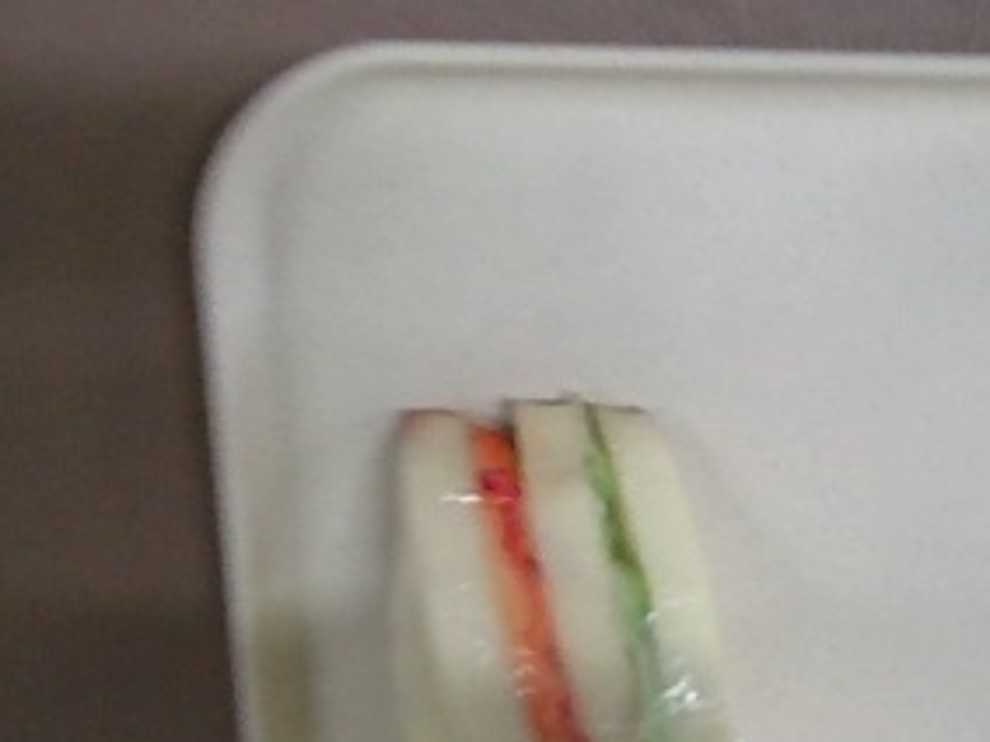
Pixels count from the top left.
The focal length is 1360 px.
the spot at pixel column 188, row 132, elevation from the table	0 cm.
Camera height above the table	25 cm.
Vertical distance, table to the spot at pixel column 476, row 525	2 cm.
